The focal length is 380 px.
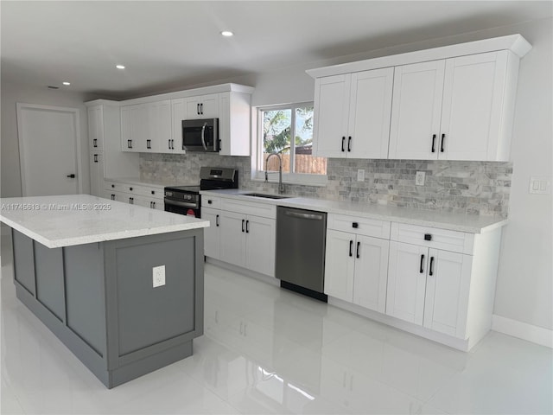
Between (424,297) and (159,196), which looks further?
(159,196)

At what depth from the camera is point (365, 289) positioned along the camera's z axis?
310 cm

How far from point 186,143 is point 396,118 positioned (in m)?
2.96

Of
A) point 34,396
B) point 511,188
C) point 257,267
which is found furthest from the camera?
point 257,267

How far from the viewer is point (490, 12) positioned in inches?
102

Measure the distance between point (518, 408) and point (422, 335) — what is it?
86 cm

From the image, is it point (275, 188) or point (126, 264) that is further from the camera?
point (275, 188)

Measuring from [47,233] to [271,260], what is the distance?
220 cm

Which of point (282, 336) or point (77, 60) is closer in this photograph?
point (282, 336)

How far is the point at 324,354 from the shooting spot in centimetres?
262

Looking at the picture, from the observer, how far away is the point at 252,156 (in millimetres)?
4777

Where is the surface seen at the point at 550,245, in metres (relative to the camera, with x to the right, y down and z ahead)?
(2.01, 0.28, 2.76)

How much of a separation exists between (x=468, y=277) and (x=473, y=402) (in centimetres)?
79

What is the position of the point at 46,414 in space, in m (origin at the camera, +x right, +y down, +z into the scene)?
(-1.18, 1.06, 1.93)

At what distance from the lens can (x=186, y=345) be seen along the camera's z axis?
2.52m

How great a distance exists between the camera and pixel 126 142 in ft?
20.7

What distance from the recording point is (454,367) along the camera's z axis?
248 cm

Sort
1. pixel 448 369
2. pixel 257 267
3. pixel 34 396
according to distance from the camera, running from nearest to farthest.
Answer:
pixel 34 396, pixel 448 369, pixel 257 267

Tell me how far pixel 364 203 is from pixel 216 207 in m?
1.71

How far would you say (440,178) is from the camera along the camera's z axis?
3.21 metres

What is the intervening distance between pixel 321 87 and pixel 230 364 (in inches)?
99.1

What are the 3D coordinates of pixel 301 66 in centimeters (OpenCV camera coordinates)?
(28, -155, 412)

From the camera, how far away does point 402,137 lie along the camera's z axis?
306 cm
